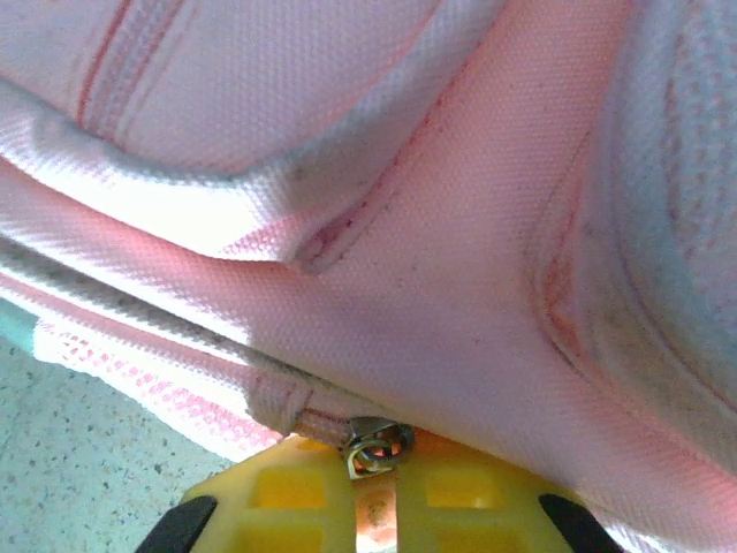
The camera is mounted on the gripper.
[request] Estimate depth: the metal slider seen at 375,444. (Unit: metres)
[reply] 0.075 metres or so.
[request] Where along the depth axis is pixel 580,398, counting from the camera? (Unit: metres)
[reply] Approximately 0.074 metres.
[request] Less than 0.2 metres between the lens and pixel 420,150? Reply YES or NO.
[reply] YES
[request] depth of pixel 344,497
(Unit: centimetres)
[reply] That's 6.4 centimetres.
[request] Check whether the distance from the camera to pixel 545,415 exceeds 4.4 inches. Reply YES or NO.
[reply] NO
